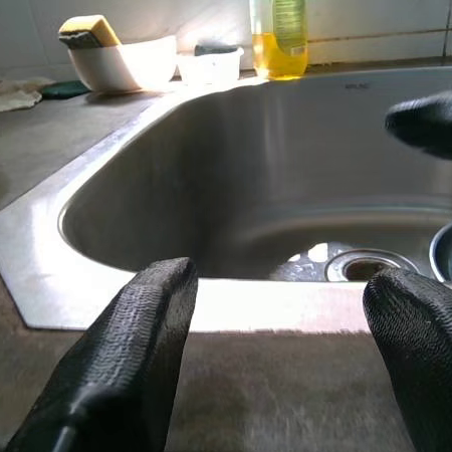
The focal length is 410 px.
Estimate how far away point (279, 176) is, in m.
0.547
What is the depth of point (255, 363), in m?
0.103
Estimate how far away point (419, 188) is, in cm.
54.5
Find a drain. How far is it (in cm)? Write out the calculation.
Pixel: (356, 265)
Opposite edges: (326, 265), (414, 265)
Size in pixels = 414 - 326 = 88 px
Real size ≈ 10.4 cm
Depth = focal length · real size / size in pixels = 410 · 10.4 / 88 = 48.5 cm
